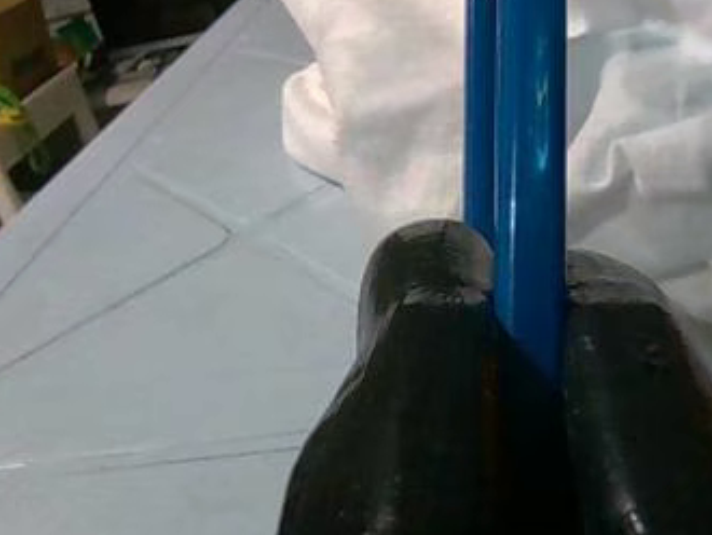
In camera coordinates, the spot at pixel x=262, y=467 has a depth of 17 cm.
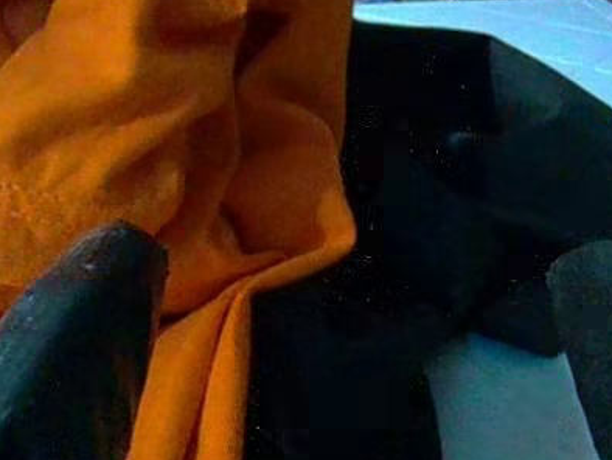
In camera coordinates, the spot at pixel x=213, y=230 has a depth of 14 cm.
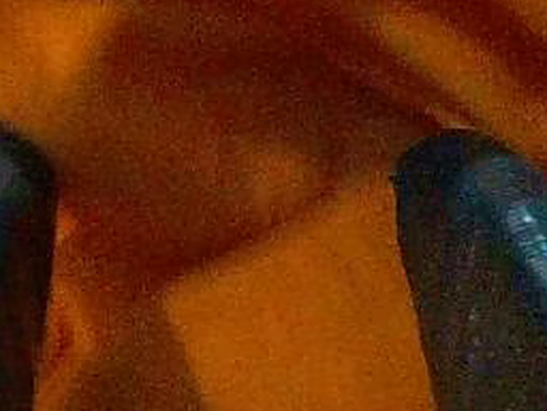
In camera coordinates, the spot at pixel x=5, y=93 has a depth of 9 cm.
